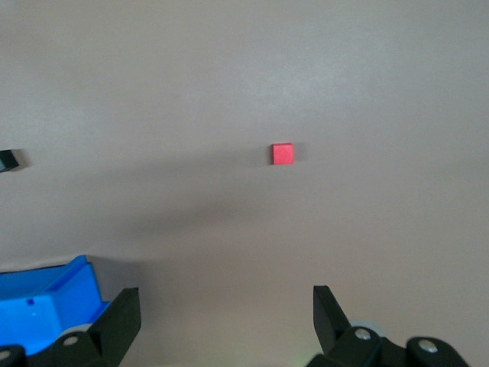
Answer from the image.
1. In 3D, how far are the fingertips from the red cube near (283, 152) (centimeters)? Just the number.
40.0
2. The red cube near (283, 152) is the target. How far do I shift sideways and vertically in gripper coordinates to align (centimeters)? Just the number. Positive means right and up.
(8.1, 7.4)
